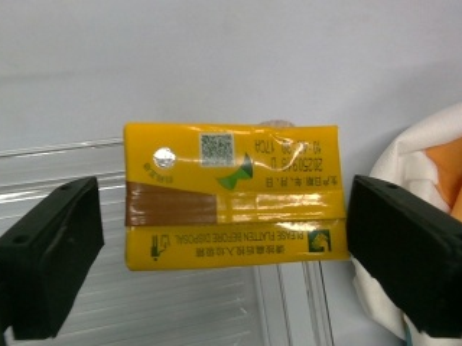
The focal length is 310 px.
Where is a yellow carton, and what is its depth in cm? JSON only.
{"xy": [234, 198], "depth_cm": 8.9}
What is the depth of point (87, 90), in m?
0.193
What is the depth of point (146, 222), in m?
0.086
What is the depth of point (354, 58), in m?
0.231
